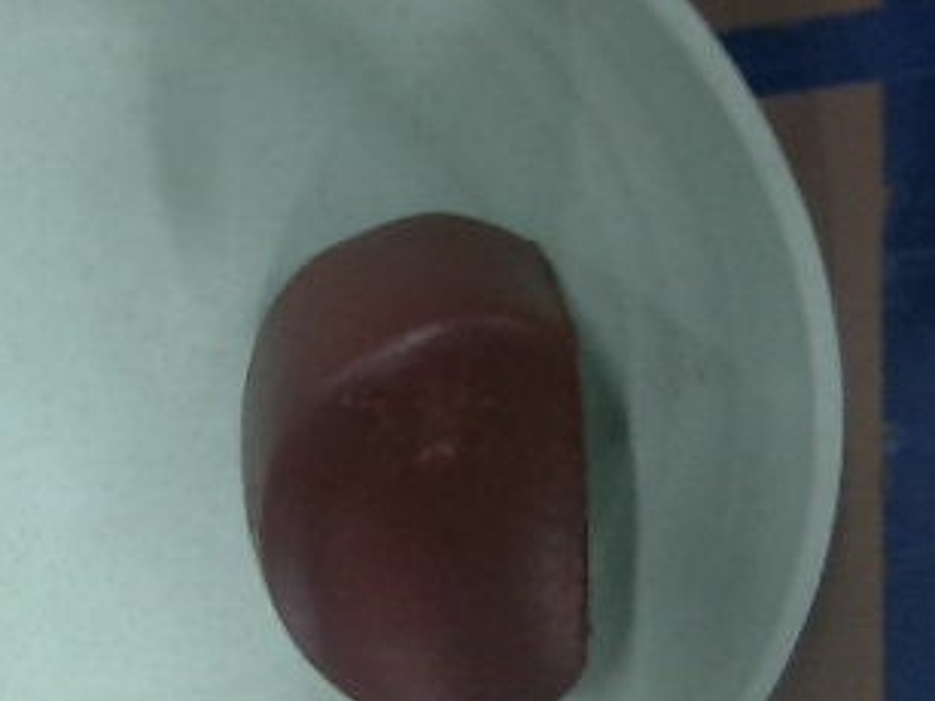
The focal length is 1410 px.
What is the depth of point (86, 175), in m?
0.19
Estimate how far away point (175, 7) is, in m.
0.18
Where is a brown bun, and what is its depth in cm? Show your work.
Location: (424, 467)
Edges: (244, 478), (588, 473)
Apparent span = √((588 − 244)² + (478 − 473)²) = 344 px
Actual span ≈ 4.1 cm
Depth = focal length × actual span / apparent span = 1410 × 4.1 / 344 = 16.8 cm
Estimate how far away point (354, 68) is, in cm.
17.9
